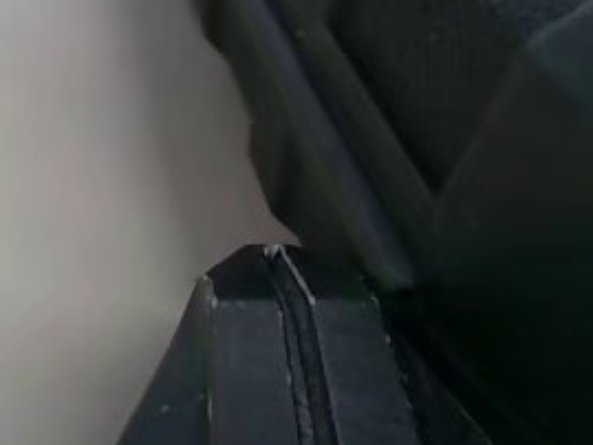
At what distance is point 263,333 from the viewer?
6.9cm

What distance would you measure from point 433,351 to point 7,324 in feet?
0.195

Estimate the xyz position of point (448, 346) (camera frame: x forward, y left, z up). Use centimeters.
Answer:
(7.8, -1.3, -1.1)

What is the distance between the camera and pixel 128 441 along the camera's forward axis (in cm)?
6.2

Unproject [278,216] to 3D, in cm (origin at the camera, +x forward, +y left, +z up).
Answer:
(13.1, 0.3, 0.1)

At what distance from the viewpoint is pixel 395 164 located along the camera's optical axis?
90 millimetres

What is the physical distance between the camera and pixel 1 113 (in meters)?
0.139

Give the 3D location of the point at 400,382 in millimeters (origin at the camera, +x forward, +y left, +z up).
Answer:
(69, -8, -12)

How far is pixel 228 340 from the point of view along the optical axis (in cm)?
6.8

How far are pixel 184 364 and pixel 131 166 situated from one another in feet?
0.247

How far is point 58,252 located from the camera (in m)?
0.122

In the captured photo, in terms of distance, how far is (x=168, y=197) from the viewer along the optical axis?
0.449 ft

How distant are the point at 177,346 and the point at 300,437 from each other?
0.015 metres

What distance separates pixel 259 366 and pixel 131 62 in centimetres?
10.8

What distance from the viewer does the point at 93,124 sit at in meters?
0.145

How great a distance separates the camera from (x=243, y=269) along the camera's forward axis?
8.0 centimetres

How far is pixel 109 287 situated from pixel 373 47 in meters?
0.049

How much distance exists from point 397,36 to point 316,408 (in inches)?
1.75
